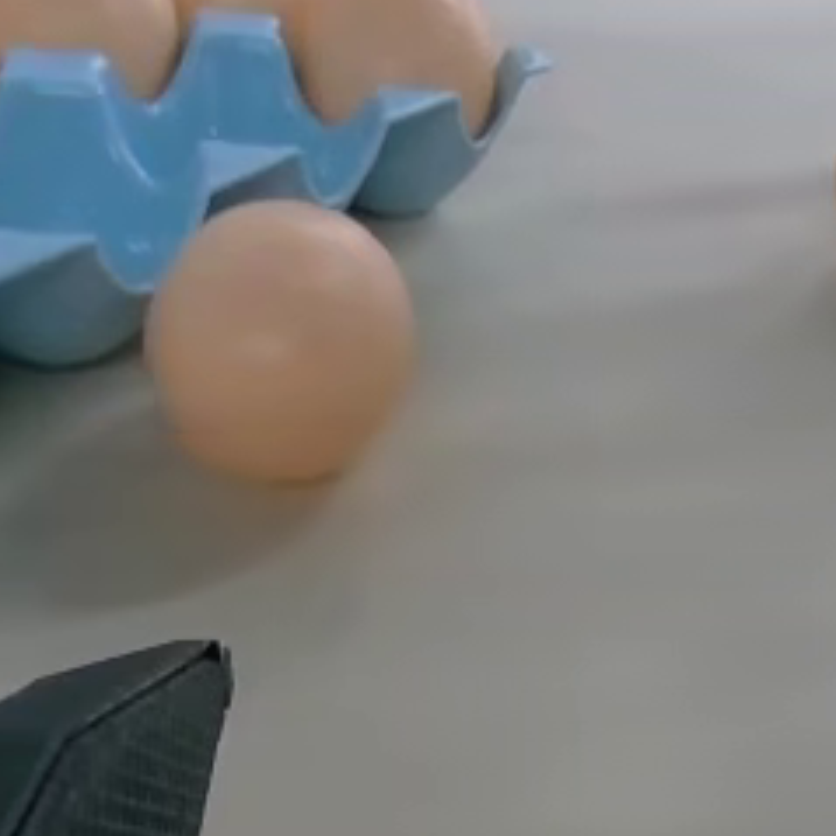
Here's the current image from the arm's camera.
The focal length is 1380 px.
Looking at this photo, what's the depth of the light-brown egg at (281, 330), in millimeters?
197 mm

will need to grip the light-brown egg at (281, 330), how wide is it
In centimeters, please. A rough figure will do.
4 cm

